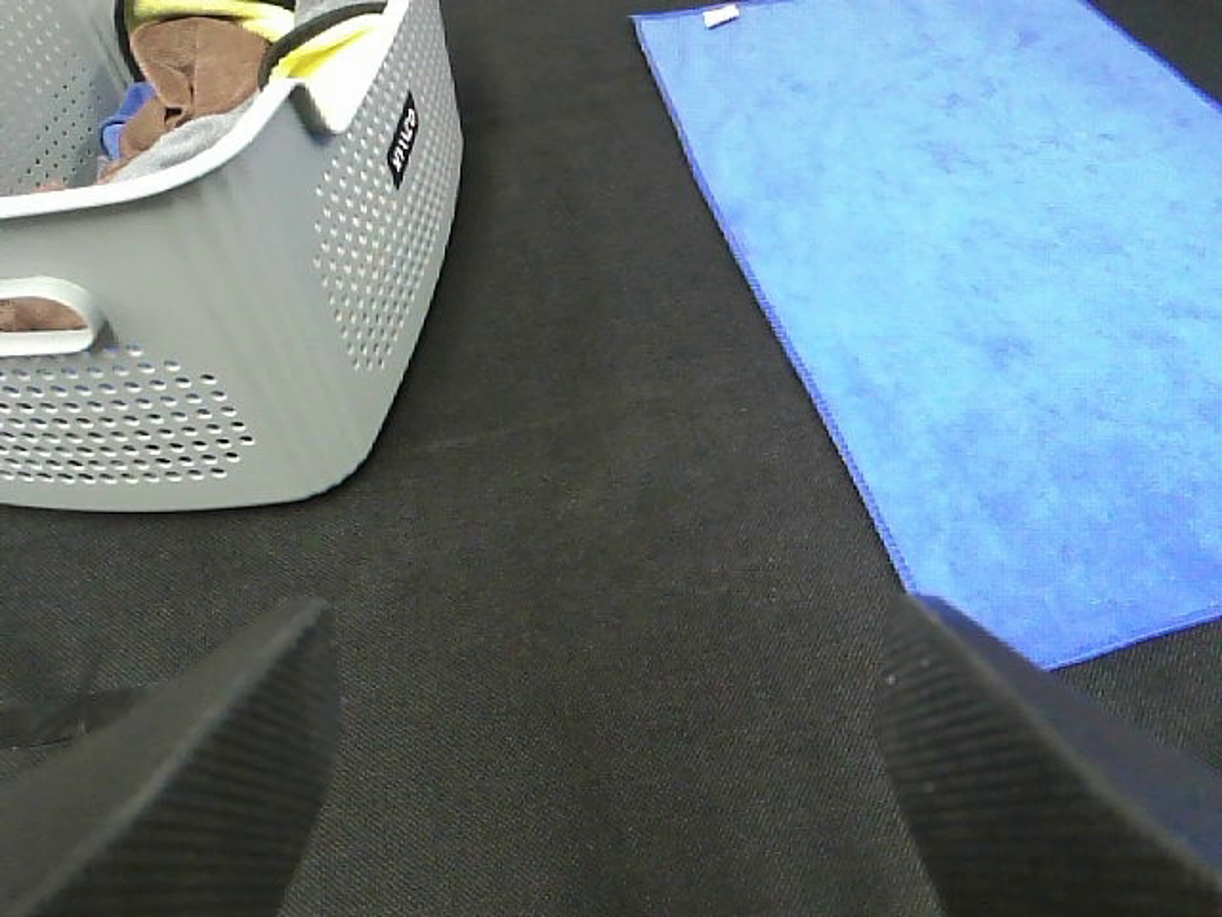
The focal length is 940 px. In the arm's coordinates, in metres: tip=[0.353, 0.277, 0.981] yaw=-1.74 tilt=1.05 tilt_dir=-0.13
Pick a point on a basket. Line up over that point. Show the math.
Basket: pixel (252, 281)
Where the gripper would land: below the image
Gap right in the image: about -0.140 m
Gap up in the image: about 0.215 m
Image right, in the arm's axes = (cos(yaw), sin(yaw)) = (cos(-1.74), sin(-1.74)) = (-0.168, -0.986)
Image up, in the arm's axes = (-sin(yaw), cos(yaw)) = (0.986, -0.168)
Move = gap right * image right + gap up * image up = -0.140 * (-0.168, -0.986) + 0.215 * (0.986, -0.168) = (0.236, 0.102) m
New position = tip + move = (0.353, 0.277) + (0.236, 0.102) = (0.589, 0.379) m
Distance to move = sqrt(0.236^2 + 0.102^2) = 0.257 m
Lined up before moving (within 0.02 m)? 0.257 >= 0.02, so no
